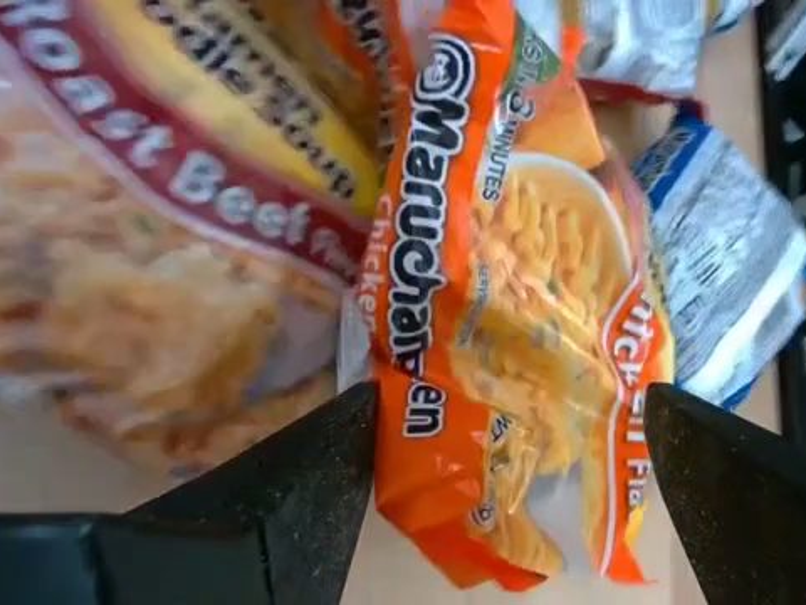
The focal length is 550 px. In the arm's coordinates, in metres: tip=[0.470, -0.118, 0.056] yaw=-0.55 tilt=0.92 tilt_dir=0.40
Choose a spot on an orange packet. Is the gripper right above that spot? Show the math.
Orange packet: pixel (514, 320)
Going straight down, the gripper lands at: (509, 402)
Error right in the image ≈ -0.008 m
Error up in the image ≈ 0.013 m
Image right, in the arm's axes = (cos(yaw), sin(yaw)) = (cos(-0.55), sin(-0.55)) = (0.853, -0.523)
Image up, in the arm's axes = (-sin(yaw), cos(yaw)) = (0.523, 0.853)
Move = error right × image right + error up × image up = -0.008 × (0.853, -0.523) + 0.013 × (0.523, 0.853) = (0.000, 0.015) m
Target = tip + move = (0.470, -0.118) + (0.000, 0.015) = (0.470, -0.103) m
Length of the move = √(0.000² + 0.015²) = 0.015 m
Lined up (within 0.02 m)? 0.015 < 0.02, so yes
